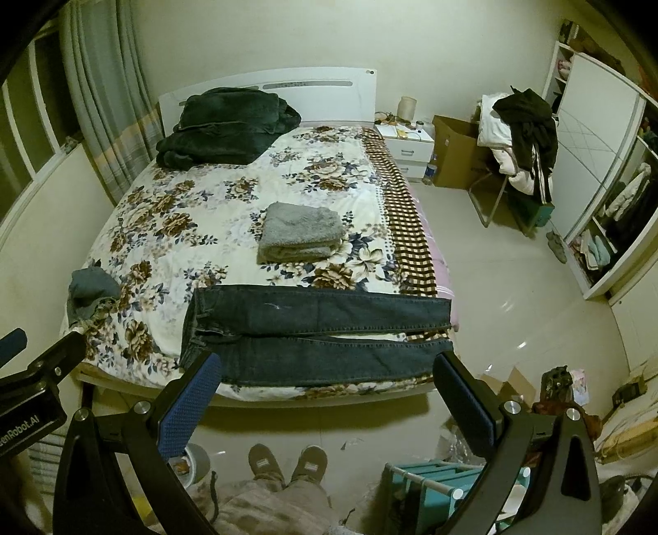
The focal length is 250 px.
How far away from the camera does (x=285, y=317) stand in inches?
30.36

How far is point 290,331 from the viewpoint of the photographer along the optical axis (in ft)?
2.478

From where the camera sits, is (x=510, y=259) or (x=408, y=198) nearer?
(x=408, y=198)

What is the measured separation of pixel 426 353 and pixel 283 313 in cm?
46.7

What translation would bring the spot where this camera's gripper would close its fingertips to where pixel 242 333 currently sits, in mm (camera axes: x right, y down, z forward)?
(-269, 135, 618)

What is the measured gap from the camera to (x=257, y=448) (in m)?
0.902

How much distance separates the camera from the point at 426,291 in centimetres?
82.3

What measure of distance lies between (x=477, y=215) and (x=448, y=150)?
623 millimetres

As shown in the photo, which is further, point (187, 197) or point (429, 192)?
point (429, 192)

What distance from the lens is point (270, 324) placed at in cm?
75.6

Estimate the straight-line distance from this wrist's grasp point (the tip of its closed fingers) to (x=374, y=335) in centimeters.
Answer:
67.0

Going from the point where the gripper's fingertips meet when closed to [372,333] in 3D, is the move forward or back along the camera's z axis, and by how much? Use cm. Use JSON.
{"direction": "forward", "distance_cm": 63.9}

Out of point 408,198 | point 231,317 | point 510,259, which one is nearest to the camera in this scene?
point 231,317

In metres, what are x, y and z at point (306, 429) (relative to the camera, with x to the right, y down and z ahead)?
(-0.092, 0.669, 0.980)

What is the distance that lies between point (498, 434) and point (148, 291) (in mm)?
1069

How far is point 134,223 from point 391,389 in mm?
1399

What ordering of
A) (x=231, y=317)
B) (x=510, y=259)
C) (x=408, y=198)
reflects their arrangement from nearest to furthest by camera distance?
(x=231, y=317)
(x=408, y=198)
(x=510, y=259)

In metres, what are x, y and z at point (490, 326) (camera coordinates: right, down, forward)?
(1.005, 0.291, 1.300)

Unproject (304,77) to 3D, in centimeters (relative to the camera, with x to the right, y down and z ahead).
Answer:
(-17.8, -152.1, 145.3)

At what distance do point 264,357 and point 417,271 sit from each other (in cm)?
59.5

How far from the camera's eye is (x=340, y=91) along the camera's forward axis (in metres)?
1.565

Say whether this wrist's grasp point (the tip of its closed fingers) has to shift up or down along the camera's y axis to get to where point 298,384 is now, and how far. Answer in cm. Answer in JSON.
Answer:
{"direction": "down", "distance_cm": 27.2}

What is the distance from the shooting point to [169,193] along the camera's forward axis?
1147mm

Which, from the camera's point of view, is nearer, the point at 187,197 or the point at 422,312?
the point at 422,312

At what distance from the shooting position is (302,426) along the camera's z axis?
0.986 metres

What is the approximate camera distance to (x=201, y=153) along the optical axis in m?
1.241

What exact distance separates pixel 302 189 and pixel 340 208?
23.4 cm
